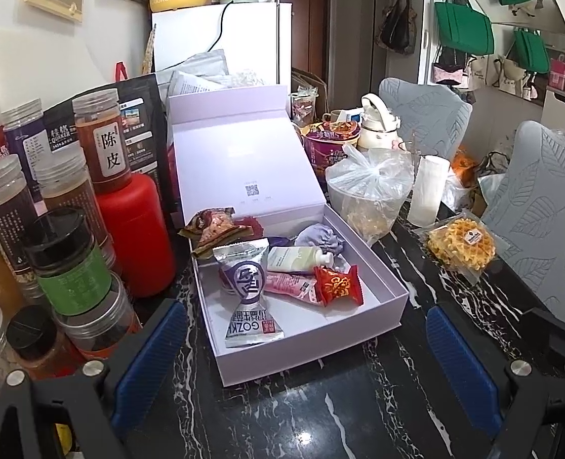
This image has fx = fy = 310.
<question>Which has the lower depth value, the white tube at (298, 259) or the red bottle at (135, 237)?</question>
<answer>The red bottle</answer>
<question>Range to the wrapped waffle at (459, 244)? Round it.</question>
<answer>41 centimetres</answer>
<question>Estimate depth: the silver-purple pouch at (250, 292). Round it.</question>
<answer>34 centimetres</answer>
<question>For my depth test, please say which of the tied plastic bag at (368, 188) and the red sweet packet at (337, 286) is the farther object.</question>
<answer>The tied plastic bag</answer>
